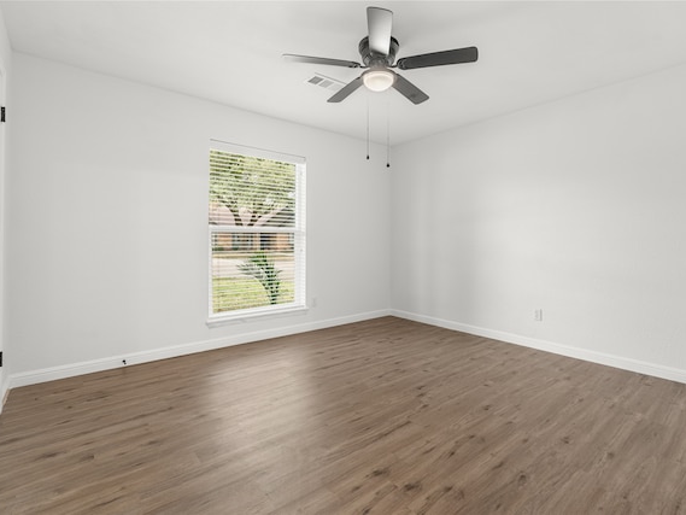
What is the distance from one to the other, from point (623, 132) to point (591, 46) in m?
1.04

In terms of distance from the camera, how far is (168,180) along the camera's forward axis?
3745 mm

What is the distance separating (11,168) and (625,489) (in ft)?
15.3

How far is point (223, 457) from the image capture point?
2.03 meters

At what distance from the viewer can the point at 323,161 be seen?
5026mm

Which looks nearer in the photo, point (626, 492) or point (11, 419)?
point (626, 492)

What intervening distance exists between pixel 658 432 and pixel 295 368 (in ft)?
9.06

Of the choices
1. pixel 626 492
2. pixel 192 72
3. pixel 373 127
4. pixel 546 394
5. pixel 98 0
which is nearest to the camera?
pixel 626 492

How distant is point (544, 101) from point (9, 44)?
16.2 ft

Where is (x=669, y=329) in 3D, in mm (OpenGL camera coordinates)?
(2936, -650, -3134)

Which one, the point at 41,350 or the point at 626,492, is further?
the point at 41,350

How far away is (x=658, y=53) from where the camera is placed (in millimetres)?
2873

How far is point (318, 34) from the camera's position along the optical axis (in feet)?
8.92

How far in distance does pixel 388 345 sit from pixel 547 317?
1818 mm

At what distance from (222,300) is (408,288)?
280 cm

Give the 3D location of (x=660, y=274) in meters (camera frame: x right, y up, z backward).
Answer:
(2.89, -0.15, -3.18)

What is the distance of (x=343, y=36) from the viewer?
2.73 metres

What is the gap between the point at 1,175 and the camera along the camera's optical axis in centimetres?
267

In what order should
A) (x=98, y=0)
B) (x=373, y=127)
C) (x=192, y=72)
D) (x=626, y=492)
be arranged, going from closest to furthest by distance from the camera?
(x=626, y=492) < (x=98, y=0) < (x=192, y=72) < (x=373, y=127)

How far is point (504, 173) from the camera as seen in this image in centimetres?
437

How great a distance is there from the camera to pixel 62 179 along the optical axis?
321 centimetres

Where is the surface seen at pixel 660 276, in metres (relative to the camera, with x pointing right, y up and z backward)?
(2.89, -0.18, -3.18)

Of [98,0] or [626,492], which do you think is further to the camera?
[98,0]
